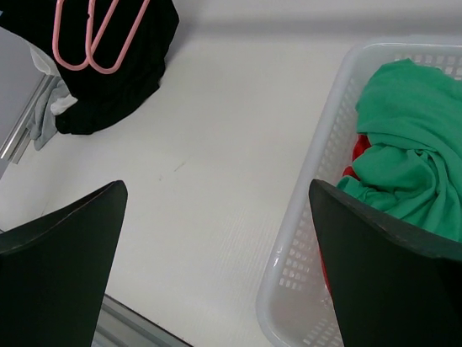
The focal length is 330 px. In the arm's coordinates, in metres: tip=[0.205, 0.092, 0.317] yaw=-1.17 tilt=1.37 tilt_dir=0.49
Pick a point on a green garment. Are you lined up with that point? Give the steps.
Green garment: at (422, 172)
Where the gripper would land, going straight down: (326, 267)
Offset right in the image ≈ 0.107 m
Offset up in the image ≈ 0.052 m
Image right, in the arm's axes = (cos(yaw), sin(yaw)) = (cos(-1.17), sin(-1.17)) = (0.390, -0.921)
Image up, in the arm's axes = (-sin(yaw), cos(yaw)) = (0.921, 0.390)
Move = offset right · image right + offset up · image up = 0.107 · (0.390, -0.921) + 0.052 · (0.921, 0.390) = (0.090, -0.078) m
New position = tip + move = (0.205, 0.092) + (0.090, -0.078) = (0.295, 0.014) m
Distance to move = √(0.090² + (-0.078)²) = 0.119 m
Lined up (within 0.02 m)? 0.119 ≥ 0.02, so no
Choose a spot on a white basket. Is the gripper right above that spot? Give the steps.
White basket: at (294, 306)
Where the gripper would land, going straight down: (326, 267)
Offset right in the image ≈ -0.030 m
Offset up in the image ≈ -0.044 m
Image right, in the arm's axes = (cos(yaw), sin(yaw)) = (cos(-1.17), sin(-1.17)) = (0.390, -0.921)
Image up, in the arm's axes = (-sin(yaw), cos(yaw)) = (0.921, 0.390)
Move = offset right · image right + offset up · image up = -0.030 · (0.390, -0.921) + (-0.044) · (0.921, 0.390) = (-0.052, 0.010) m
New position = tip + move = (0.205, 0.092) + (-0.052, 0.010) = (0.153, 0.102) m
Distance to move = √((-0.052)² + 0.010²) = 0.053 m
Lined up (within 0.02 m)? 0.053 ≥ 0.02, so no
